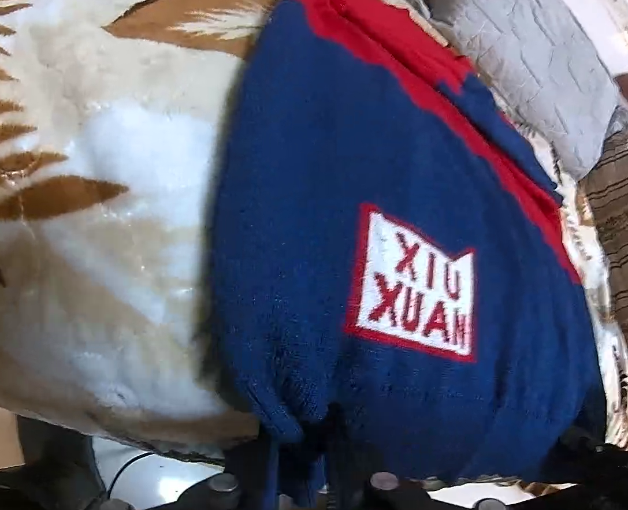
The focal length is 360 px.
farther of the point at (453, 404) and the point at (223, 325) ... The point at (453, 404).
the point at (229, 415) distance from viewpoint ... 3.9 inches.
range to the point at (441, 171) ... 7.0 inches.
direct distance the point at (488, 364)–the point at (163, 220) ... 5.9 inches.
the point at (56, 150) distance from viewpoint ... 3.0 inches.
